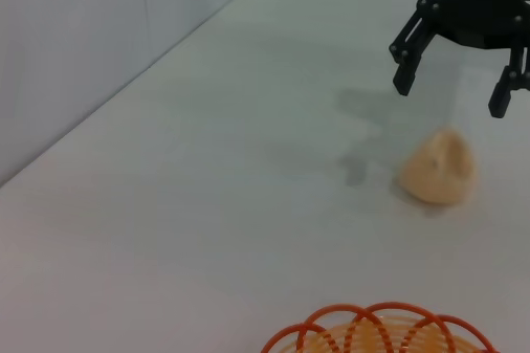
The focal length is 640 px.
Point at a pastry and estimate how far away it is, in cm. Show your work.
Pixel: (437, 166)
Edge pixels: (417, 199), (467, 144)
Span in pixels = sqrt((467 - 417)^2 + (199 - 144)^2) = 74 px
Actual span: about 5.8 cm
Depth = focal length * actual span / span in pixels = 640 * 5.8 / 74 = 50.2 cm
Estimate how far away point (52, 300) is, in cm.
41.8
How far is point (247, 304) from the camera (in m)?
0.41
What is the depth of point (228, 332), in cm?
39.6
